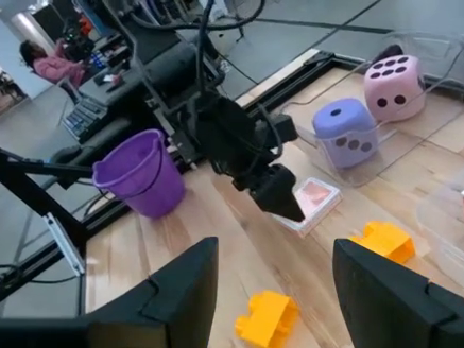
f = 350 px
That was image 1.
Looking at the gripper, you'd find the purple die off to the right in this shot.
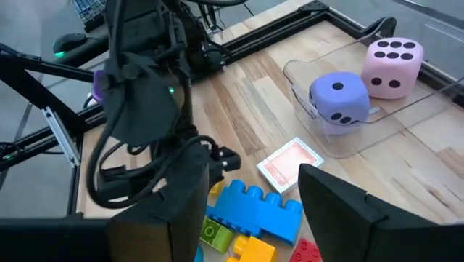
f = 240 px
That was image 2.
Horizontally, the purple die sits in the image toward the right.
